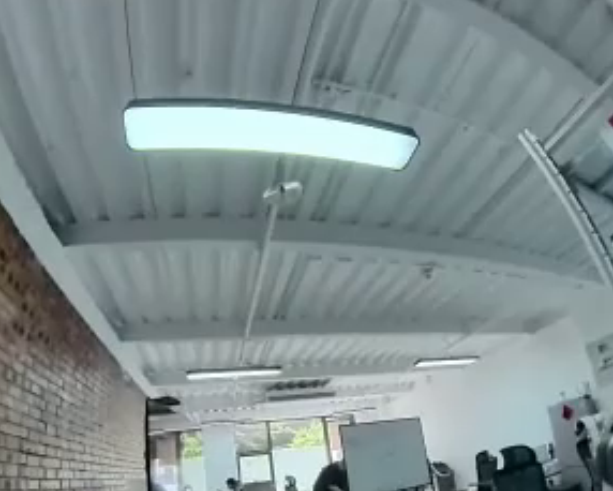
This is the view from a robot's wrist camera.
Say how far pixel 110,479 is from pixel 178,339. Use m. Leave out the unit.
1.49
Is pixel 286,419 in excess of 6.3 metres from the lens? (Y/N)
N.
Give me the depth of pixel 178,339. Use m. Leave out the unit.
3.00
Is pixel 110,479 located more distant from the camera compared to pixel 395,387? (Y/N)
N.
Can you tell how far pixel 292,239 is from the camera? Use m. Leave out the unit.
2.21
